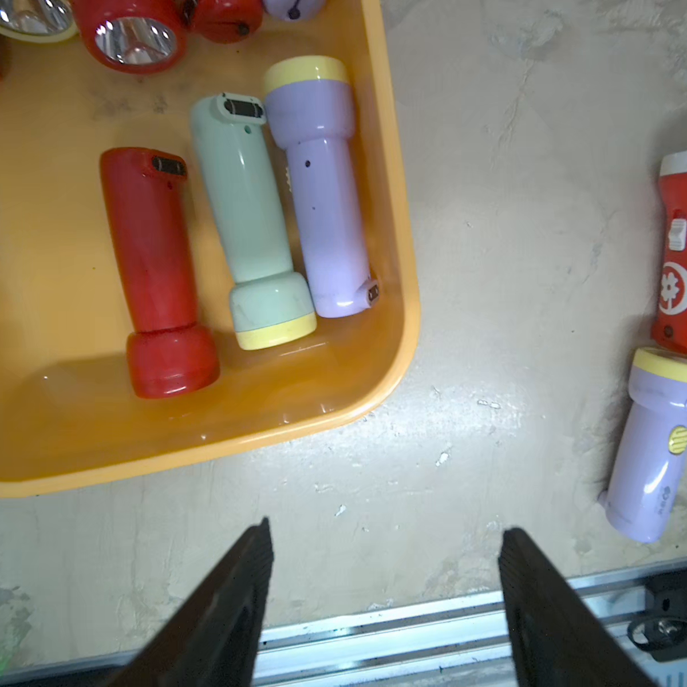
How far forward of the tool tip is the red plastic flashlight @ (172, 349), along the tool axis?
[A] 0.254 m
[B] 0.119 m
[B]
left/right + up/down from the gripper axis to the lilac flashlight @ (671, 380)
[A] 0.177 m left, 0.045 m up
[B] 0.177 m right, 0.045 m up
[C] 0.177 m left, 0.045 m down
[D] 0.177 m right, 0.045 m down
[D]
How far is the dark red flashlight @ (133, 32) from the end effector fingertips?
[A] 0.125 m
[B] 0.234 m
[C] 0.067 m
[B]
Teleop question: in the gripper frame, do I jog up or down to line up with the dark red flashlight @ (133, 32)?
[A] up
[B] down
[A]
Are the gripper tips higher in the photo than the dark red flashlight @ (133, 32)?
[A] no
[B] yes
[A]
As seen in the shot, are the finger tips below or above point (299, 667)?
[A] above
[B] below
[A]
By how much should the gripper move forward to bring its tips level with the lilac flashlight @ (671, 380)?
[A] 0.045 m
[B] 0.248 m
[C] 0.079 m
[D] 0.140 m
[D]
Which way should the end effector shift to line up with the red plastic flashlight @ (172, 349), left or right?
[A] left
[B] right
[A]
